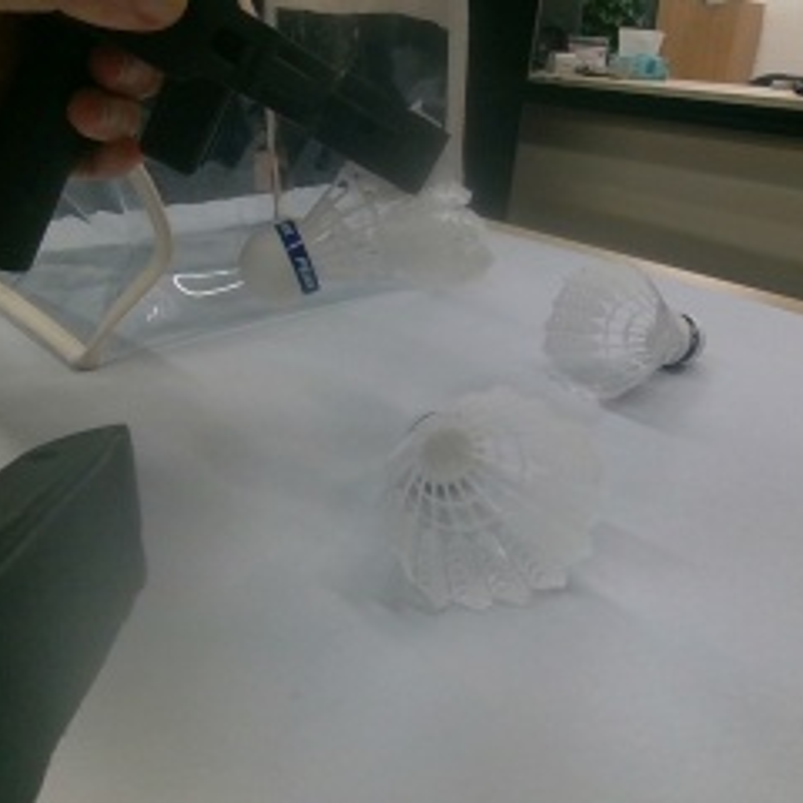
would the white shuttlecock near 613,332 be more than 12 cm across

no

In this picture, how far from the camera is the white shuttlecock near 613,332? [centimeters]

Roughly 33.8 cm from the viewpoint.

